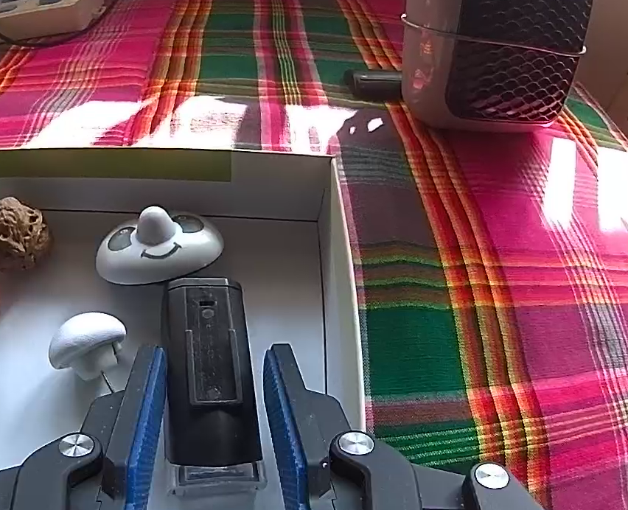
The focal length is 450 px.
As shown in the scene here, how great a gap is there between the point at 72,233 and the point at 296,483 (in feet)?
0.460

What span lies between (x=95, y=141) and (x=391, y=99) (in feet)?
0.568

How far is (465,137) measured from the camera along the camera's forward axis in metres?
0.249

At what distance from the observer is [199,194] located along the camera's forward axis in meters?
0.170

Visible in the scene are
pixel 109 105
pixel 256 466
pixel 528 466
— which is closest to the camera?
pixel 256 466

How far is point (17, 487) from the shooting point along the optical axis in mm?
56

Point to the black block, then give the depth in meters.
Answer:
(211,370), 0.118 meters

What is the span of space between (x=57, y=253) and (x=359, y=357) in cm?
12.3

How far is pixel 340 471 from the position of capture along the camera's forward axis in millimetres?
79

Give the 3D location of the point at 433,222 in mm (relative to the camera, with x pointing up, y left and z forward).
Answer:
(14, -55, 202)

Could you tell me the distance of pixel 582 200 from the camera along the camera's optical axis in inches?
9.24

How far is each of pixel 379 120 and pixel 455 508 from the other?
8.36 inches

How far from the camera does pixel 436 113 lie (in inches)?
9.04

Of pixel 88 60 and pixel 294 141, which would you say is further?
pixel 88 60

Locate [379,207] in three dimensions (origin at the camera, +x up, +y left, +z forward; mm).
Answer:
(21, -30, 202)

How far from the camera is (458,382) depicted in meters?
0.155

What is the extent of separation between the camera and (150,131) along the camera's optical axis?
213 mm

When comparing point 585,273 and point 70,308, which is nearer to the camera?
point 70,308
